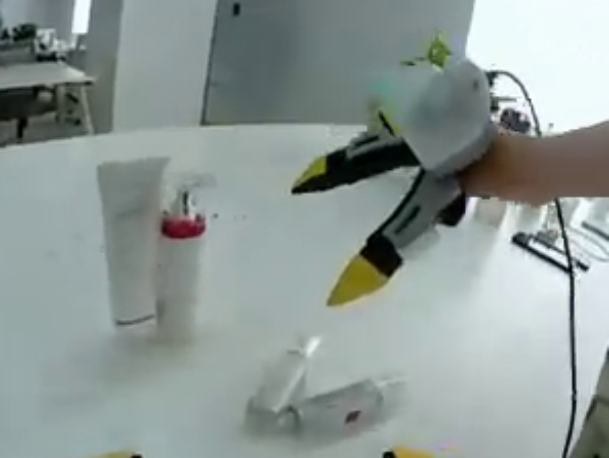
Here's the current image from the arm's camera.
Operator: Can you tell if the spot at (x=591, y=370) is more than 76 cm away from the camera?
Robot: no
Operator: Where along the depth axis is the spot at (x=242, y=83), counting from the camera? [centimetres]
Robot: 353 cm
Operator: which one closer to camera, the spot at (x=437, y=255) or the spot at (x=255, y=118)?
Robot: the spot at (x=437, y=255)
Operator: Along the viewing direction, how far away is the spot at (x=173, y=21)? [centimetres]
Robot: 252 cm
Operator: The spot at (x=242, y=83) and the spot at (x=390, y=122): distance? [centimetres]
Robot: 348 cm
